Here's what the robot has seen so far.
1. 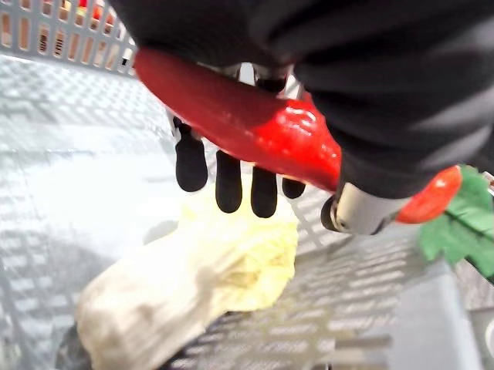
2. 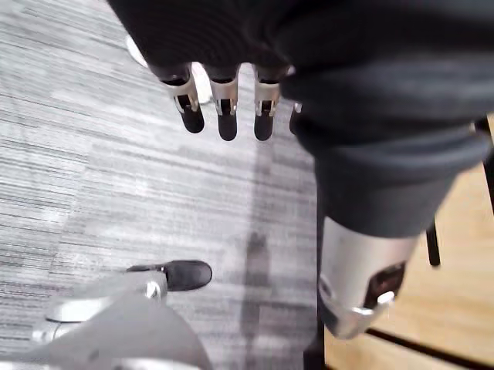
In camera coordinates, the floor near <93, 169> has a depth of 64.0 centimetres.
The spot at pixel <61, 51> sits 70.5 centimetres from the camera.
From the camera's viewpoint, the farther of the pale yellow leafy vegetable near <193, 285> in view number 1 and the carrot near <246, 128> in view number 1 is the pale yellow leafy vegetable.
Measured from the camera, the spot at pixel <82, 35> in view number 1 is 25.0 centimetres away.
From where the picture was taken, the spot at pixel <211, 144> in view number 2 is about 81.6 centimetres away.
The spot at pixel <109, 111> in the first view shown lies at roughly 27.3 centimetres from the camera.
